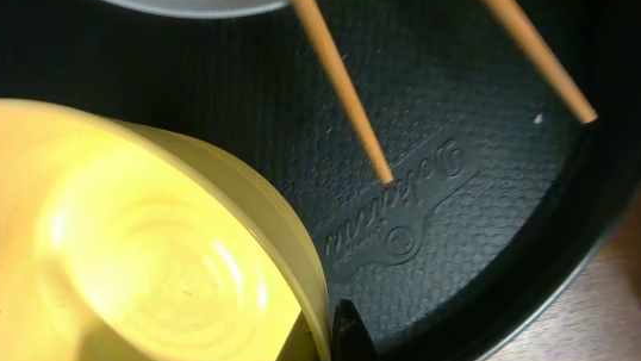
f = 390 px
What distance is the point at (399, 281) from the camera at?
Approximately 178 millimetres.
What distance is the round yellow bowl at (107, 255) from the camera at?
Approximately 138 millimetres.
What distance is the point at (82, 44) from the camera at?
Approximately 148 millimetres.
What distance is the point at (29, 19) from the camera at?
Approximately 145 millimetres.
What distance is the point at (503, 291) from the camera at?
Approximately 176 millimetres.
What distance is the point at (486, 211) from the camera at?
Approximately 176 millimetres.
